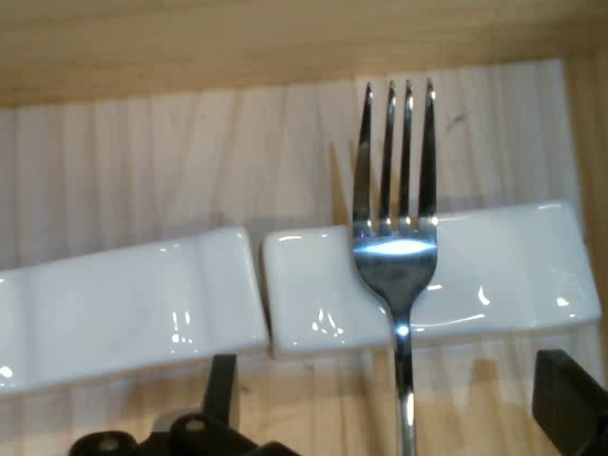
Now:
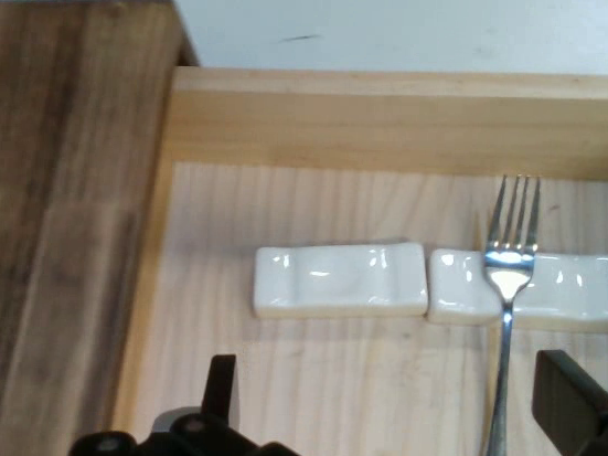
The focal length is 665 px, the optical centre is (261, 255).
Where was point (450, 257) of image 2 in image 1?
[298, 241]
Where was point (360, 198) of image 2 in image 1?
[132, 150]
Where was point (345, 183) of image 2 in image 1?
[103, 127]
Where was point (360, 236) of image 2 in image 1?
[142, 225]
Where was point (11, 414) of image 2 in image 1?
out of view
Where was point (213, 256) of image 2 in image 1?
out of view
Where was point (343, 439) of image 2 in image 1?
out of view
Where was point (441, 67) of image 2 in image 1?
out of view
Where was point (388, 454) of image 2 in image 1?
out of view
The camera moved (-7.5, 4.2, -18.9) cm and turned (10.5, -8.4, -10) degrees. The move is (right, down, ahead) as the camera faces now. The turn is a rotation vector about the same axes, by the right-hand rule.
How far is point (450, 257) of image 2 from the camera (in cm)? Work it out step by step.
Same point in image 1: (298, 241)
Lens distortion: small
Corrected for the turn = (298, 241) rotated by (-10.5, 8.4, 10) degrees = (389, 380)
Shift in y = 380 - 257 = 123 px
Pixels from centre = 380 - 255 = 125 px
Depth = (focal length × move down - pixels from centre × move ahead) / shift = (665 × 4.2 - 125 × (-18.9)) / 123 = (2793 - (-2362.5)) / 123 = 5155.5 / 123 = 41.9 cm
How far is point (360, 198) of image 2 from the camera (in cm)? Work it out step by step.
Same point in image 1: (132, 150)
Lens distortion: small
Corrected for the turn = (132, 150) rotated by (-10.5, 8.4, 10) degrees = (241, 261)
Shift in x = 241 - 360 = -119 px
Pixels from centre = 241 - 261 = -20 px
Depth = (focal length × move right - pixels from centre × move ahead) / shift = (665 × (-7.5) - (-20) × (-18.9)) / (-119) = (-4987.5 - 378) / (-119) = -5365.5 / (-119) = 45.1 cm
